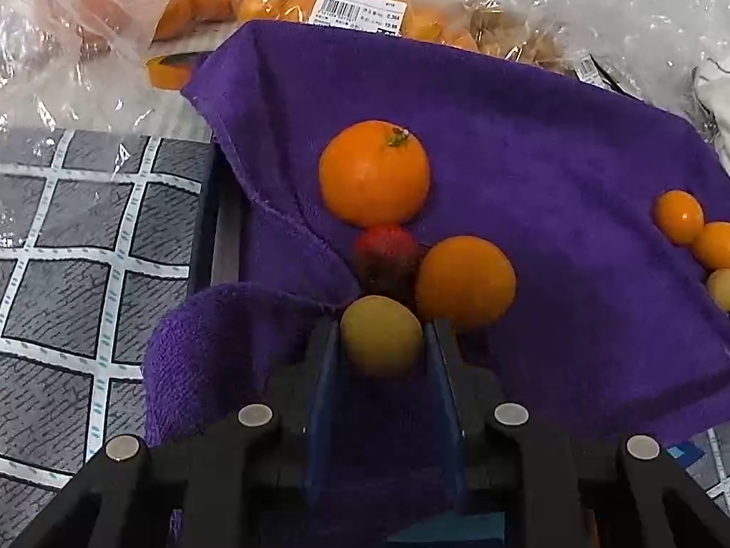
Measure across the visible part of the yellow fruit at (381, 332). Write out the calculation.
True size: about 2.3 cm
Edges: (373, 295), (391, 376)
Size in pixels = sqrt((391 - 373)^2 + (376 - 295)^2) = 83 px
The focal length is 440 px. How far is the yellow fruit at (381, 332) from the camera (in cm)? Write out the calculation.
Distance = focal length * true size / size in pixels = 440 * 2.3 / 83 = 12.2 cm
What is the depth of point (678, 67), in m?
0.349
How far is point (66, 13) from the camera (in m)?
0.156
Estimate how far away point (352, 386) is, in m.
0.130
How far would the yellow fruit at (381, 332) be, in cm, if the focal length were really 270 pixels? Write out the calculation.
Distance = focal length * true size / size in pixels = 270 * 2.3 / 83 = 7.5 cm
